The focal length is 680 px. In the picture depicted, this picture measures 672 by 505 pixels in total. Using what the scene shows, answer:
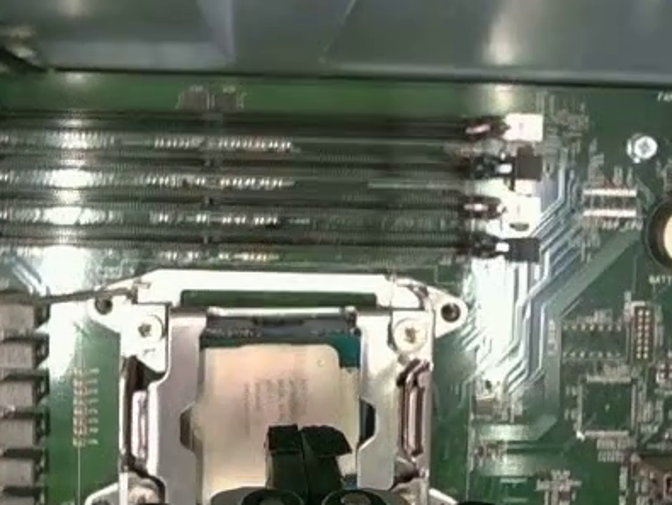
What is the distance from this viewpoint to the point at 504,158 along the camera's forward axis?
17.6cm

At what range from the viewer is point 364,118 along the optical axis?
182 mm

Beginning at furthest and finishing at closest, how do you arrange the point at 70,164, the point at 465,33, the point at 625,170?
the point at 625,170 > the point at 70,164 > the point at 465,33

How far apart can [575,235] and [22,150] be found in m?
0.15

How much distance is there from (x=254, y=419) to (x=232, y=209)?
5.5 centimetres

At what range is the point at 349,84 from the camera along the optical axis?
180 millimetres

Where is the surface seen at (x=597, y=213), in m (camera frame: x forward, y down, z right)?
(0.194, -0.011, 0.072)

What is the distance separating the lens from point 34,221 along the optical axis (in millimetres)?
173

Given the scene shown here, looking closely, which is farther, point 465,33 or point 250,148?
point 250,148

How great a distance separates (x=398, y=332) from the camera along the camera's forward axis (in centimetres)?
18.3

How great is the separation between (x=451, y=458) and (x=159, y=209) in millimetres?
105

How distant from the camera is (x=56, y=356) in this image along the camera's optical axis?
0.18 metres

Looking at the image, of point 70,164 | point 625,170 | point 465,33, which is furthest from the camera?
point 625,170

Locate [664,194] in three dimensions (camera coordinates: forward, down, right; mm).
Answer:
(196, -16, 90)

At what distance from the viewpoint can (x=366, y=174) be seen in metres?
0.18

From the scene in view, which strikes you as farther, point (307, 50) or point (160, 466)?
point (160, 466)

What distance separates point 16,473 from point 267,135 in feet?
0.36

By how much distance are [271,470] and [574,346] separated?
0.319 ft

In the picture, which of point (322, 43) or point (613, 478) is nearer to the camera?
point (322, 43)

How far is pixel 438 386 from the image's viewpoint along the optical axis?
193mm

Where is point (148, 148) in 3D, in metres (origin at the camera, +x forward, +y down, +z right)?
(0.175, -0.028, -0.050)

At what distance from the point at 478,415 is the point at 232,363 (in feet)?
0.23

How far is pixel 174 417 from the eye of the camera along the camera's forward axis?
17.5cm
